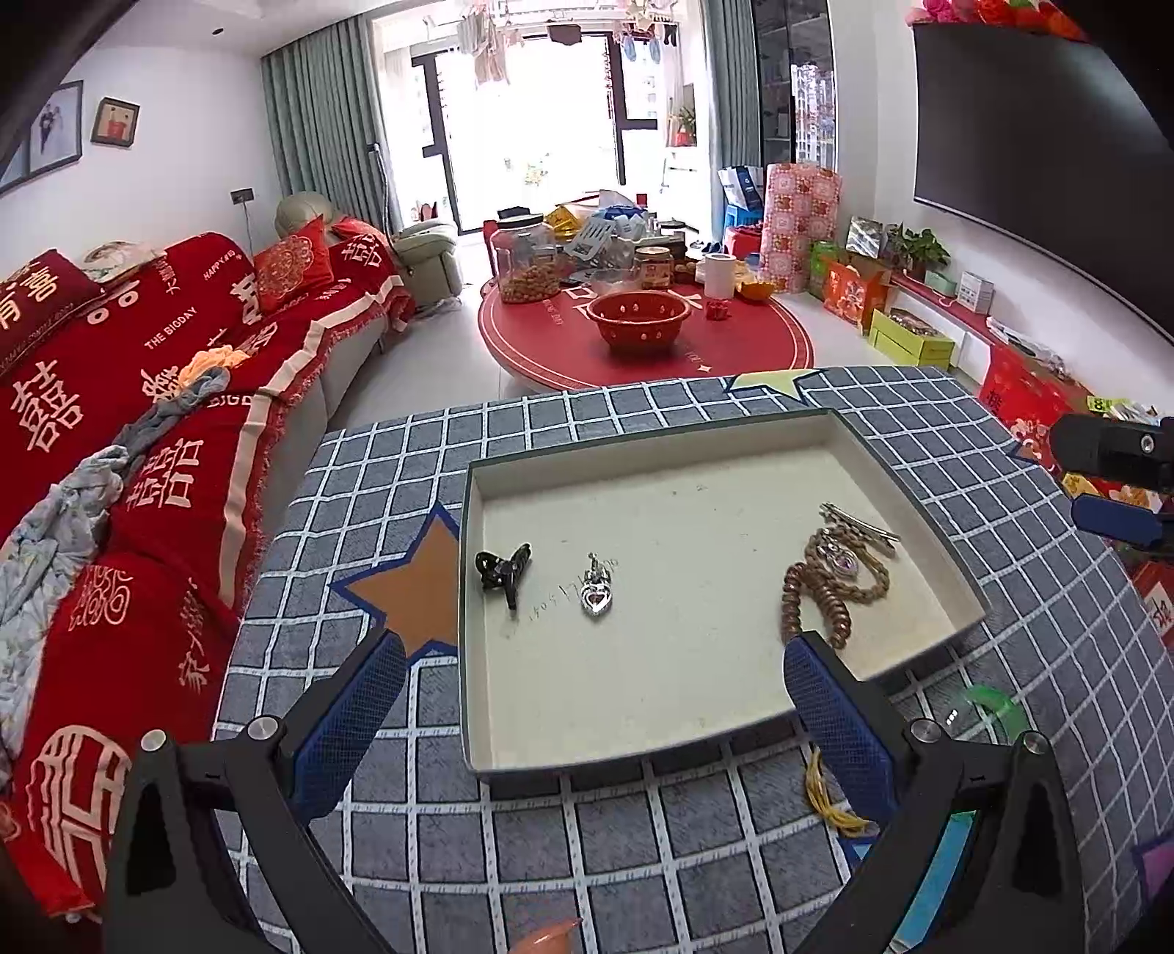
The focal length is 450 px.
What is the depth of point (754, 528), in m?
0.28
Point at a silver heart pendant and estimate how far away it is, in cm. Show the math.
Pixel: (599, 587)
Opposite edges: (595, 553), (595, 618)
Size in the image = 618 − 553 = 65 px
Real size ≈ 3.8 cm
Depth = focal length × real size ÷ size in the image = 450 × 3.8 ÷ 65 = 26.3 cm
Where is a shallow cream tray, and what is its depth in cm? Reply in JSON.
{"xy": [660, 674], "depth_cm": 21.9}
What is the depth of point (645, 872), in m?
0.15
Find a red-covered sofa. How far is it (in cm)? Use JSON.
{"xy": [205, 519], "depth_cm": 62.5}
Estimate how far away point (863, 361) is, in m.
1.60
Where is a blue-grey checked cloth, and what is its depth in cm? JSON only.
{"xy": [587, 843], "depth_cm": 16.1}
